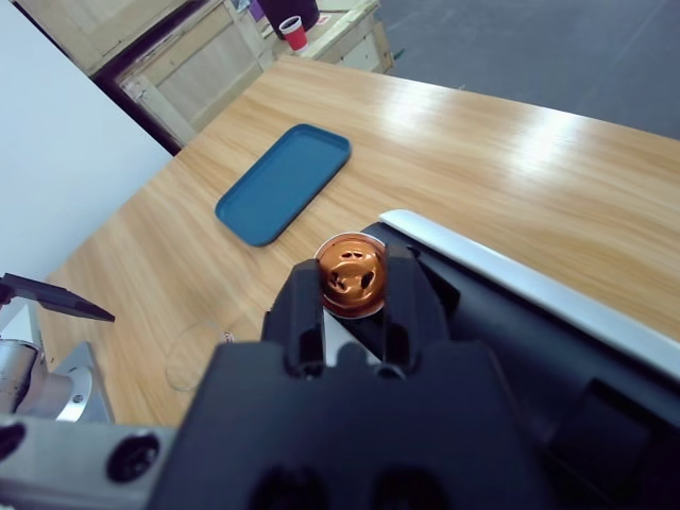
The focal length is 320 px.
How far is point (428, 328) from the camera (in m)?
0.07
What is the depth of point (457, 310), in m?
0.11
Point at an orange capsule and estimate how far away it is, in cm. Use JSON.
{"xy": [353, 273], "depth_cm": 11.3}
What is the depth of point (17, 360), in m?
0.38
